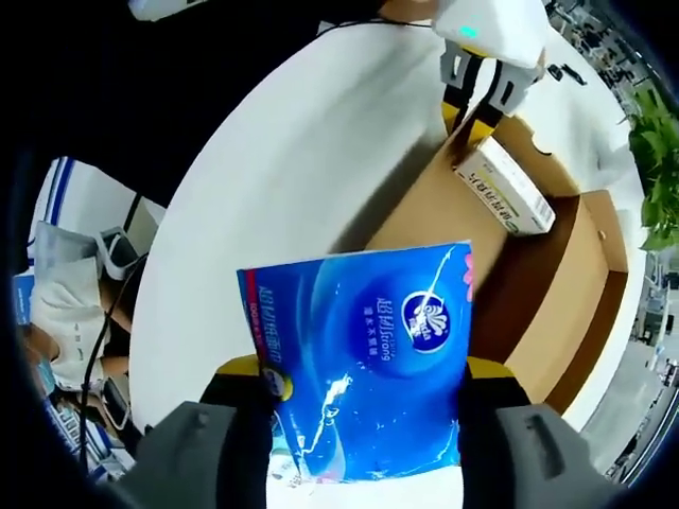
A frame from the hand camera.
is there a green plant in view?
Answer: yes, there are green leaves over at the right edge.
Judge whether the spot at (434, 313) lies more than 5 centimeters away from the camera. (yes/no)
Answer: yes
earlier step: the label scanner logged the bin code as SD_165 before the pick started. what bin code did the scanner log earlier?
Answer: the scanner logged bin code SD_165.
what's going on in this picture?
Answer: a gripper is holding a blue pack of tissues over a white table, while another gripper is by a cardboard box with a small white carton in it.
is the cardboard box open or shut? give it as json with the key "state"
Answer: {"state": "open"}
